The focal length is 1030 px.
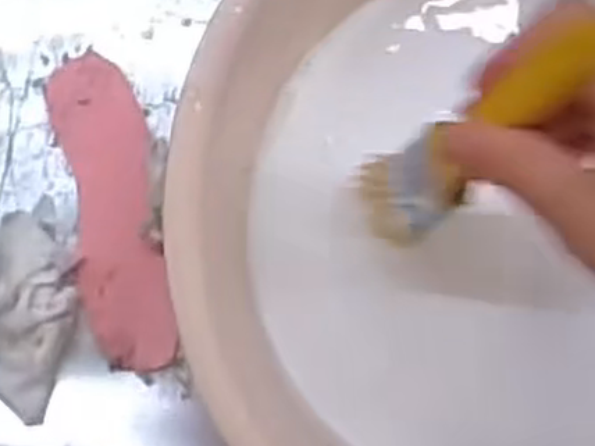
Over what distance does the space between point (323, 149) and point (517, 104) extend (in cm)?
14.0

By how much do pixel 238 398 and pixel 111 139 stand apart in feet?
0.554

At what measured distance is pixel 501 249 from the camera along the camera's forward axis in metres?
0.455

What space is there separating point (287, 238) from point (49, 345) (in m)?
0.121

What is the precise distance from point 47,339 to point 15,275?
3.3cm

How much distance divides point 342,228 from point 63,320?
0.445 ft

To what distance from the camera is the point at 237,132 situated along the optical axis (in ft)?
1.395

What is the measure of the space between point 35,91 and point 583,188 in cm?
27.3

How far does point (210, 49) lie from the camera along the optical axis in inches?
14.89

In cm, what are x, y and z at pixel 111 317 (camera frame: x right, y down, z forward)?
(-8.9, 4.5, 48.7)

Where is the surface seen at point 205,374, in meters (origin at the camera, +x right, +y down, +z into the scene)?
(-0.034, 0.055, 0.374)

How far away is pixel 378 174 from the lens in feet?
1.424

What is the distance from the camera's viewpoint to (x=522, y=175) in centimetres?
35.4

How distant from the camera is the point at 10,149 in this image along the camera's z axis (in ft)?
1.604

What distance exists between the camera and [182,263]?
1.233 feet

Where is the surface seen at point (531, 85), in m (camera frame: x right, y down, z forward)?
(0.075, -0.045, 0.341)

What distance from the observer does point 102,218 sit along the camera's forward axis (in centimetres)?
48.9

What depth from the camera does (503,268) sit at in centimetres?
45.8
